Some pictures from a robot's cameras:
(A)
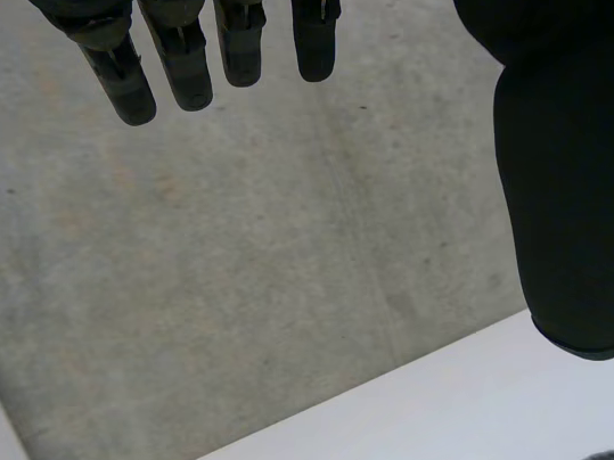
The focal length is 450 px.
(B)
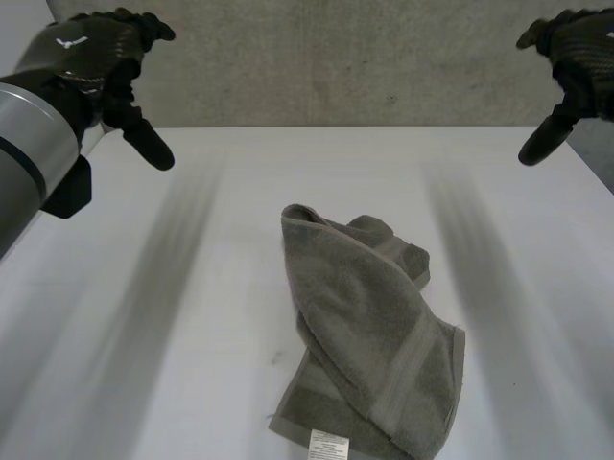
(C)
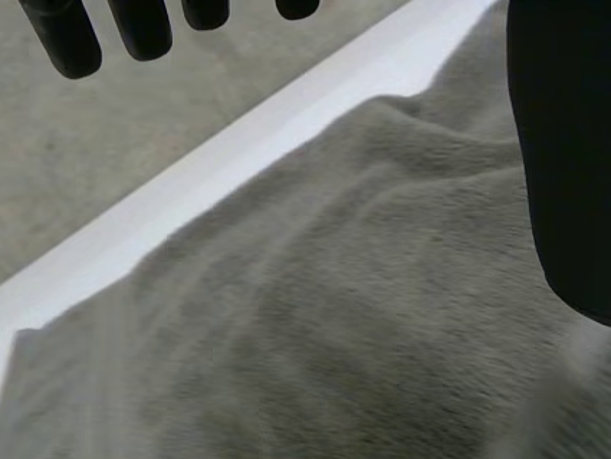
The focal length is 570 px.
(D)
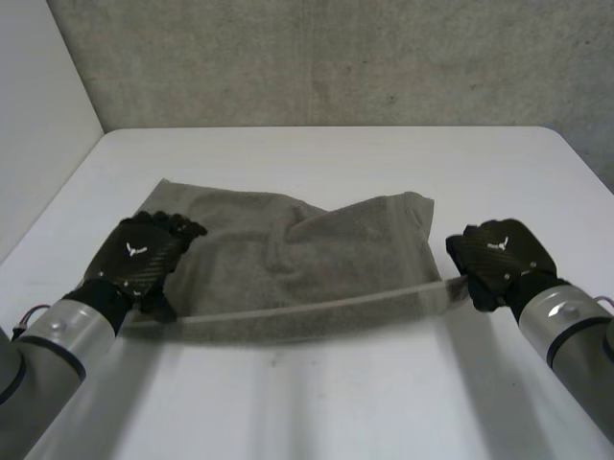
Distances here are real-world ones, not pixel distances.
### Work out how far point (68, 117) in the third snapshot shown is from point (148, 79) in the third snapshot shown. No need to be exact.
About 4 inches

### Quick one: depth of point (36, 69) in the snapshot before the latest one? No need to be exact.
About 25 inches

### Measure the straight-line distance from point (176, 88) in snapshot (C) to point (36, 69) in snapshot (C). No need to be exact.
About 6 inches

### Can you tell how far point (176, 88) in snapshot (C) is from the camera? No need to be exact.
About 28 inches

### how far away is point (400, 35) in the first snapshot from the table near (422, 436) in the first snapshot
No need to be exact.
About 24 inches

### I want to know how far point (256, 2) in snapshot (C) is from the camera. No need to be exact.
About 29 inches

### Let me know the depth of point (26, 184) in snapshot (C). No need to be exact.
About 25 inches

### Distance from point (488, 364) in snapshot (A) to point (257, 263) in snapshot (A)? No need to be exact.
About 15 inches

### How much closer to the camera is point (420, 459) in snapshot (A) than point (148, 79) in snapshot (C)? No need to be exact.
6 inches

